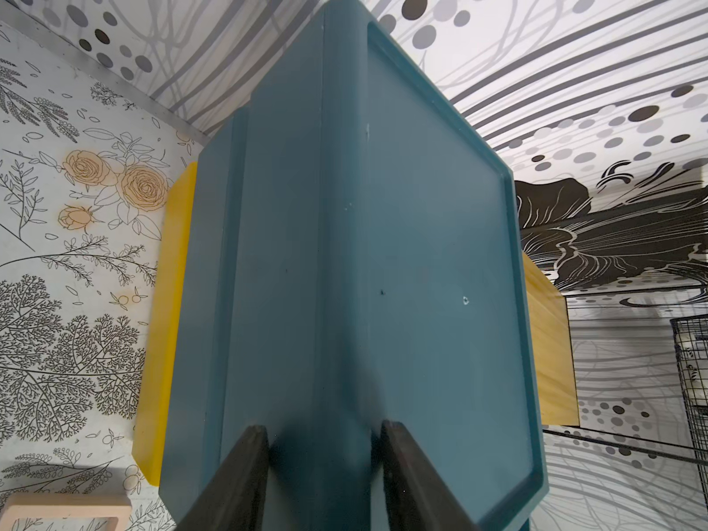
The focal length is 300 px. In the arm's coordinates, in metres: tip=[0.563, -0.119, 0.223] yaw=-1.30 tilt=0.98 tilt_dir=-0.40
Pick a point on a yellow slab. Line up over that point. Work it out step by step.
Yellow slab: at (150, 423)
Going straight down, the gripper lands at: (319, 434)
Offset right in the picture ≈ -0.006 m
Offset up in the picture ≈ -0.022 m (measured parallel to the ground, though from here the point appears above the landing spot)
Picture right, in the arm's axes = (cos(yaw), sin(yaw)) = (cos(-1.30), sin(-1.30)) = (0.267, -0.964)
Picture up, in the arm's axes = (-sin(yaw), cos(yaw)) = (0.964, 0.267)
Move = offset right * picture right + offset up * picture up = -0.006 * (0.267, -0.964) + (-0.022) * (0.964, 0.267) = (-0.023, 0.000) m
New position = tip + move = (0.563, -0.119) + (-0.023, 0.000) = (0.540, -0.119) m
Length of the move = sqrt((-0.023)^2 + 0.000^2) = 0.023 m
Already lined up (within 0.02 m)? 0.023 >= 0.02, so no
